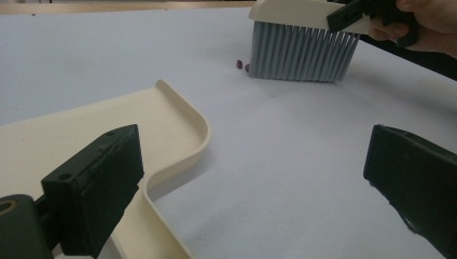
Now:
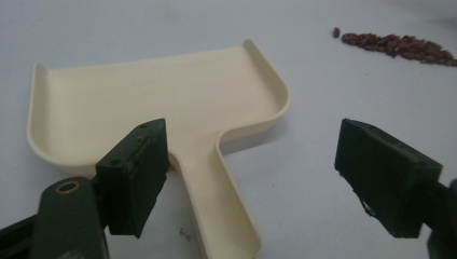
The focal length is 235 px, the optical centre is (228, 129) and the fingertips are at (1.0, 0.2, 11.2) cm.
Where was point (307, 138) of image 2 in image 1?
[234, 163]
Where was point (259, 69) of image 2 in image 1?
[175, 106]
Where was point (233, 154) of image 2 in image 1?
[164, 197]
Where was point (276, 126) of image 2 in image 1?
[203, 158]
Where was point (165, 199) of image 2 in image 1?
out of view
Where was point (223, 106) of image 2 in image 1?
[145, 149]
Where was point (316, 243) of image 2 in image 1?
out of view
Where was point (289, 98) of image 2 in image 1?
[209, 129]
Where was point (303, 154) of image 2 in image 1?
[233, 180]
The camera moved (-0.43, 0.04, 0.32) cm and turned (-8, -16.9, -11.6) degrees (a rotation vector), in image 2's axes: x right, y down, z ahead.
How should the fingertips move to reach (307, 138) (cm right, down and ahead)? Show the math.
Match in image 1: (234, 163)
Lens distortion: small
Without the rotation = (234, 163) rotated by (8, 16.9, 11.6) degrees = (301, 139)
Disparity in x = 301 − 307 = -6 px, too small to triangulate
Estimated depth ≈ 18.1 cm
Right of the camera = (x − centre x) × depth / focal length = (307 − 228) × 18.1 / 235 = 6.1 cm
Down from the camera = (y − centre y) × depth / focal length = (138 − 129) × 18.1 / 235 = 0.7 cm
Offset = (right, down, depth) − fingertips = (6.1, 0.7, 18.1) − (1.0, 0.2, 11.2) = (5.1, 0.5, 6.9) cm
Between the fingers? no
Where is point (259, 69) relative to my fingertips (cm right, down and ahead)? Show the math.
Match in image 1: (175, 106)
Lens distortion: small
Without the rotation = (175, 106) rotated by (8, 16.9, 11.6) degrees = (254, 70)
Disparity in x = 254 − 259 = -5 px, too small to triangulate
Estimated depth ≈ 21.0 cm
Right of the camera = (x − centre x) × depth / focal length = (259 − 228) × 21.0 / 235 = 2.8 cm
Down from the camera = (y − centre y) × depth / focal length = (69 − 129) × 21.0 / 235 = -5.4 cm
Offset = (right, down, depth) − fingertips = (2.8, -5.4, 21.0) − (1.0, 0.2, 11.2) = (1.8, -5.6, 9.8) cm
Between the fingers? no
